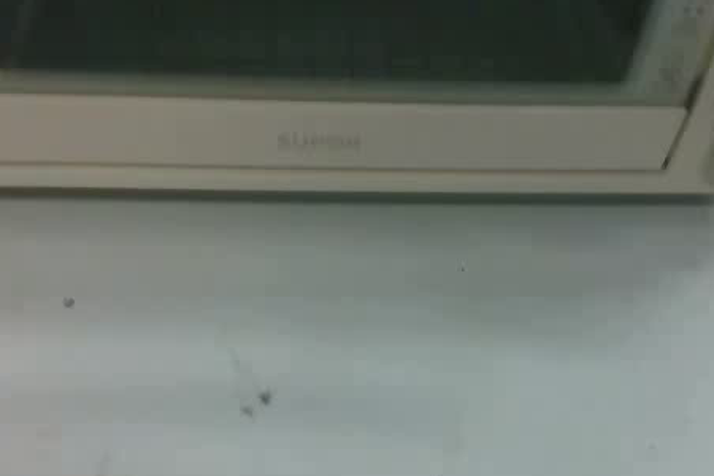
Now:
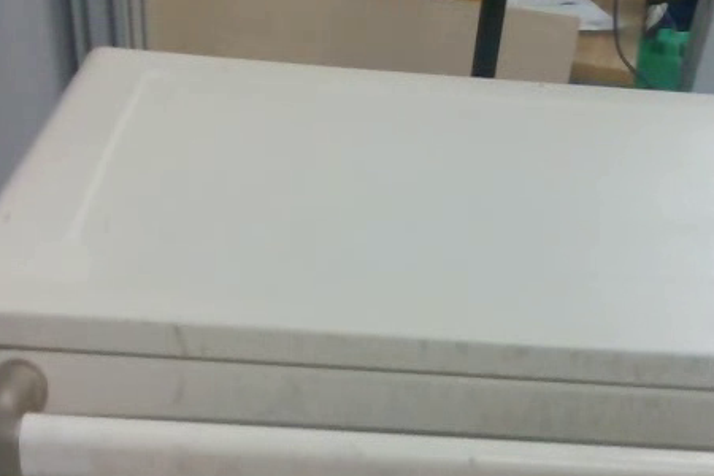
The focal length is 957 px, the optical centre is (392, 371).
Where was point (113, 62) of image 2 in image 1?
out of view
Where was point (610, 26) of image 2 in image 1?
out of view
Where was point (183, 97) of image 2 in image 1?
out of view
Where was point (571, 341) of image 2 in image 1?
out of view
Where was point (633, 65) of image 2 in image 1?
out of view
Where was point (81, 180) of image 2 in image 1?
out of view
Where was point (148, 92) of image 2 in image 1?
out of view
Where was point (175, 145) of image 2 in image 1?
out of view
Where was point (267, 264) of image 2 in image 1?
out of view
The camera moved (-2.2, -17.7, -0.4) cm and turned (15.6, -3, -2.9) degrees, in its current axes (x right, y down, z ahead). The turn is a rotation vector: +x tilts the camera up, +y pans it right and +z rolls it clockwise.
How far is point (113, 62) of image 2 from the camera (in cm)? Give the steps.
Match in image 1: out of view, so can't triangulate
Estimated depth: about 58.5 cm
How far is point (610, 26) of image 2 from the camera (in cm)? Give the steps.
Match in image 1: out of view, so can't triangulate
Estimated depth: about 132.0 cm
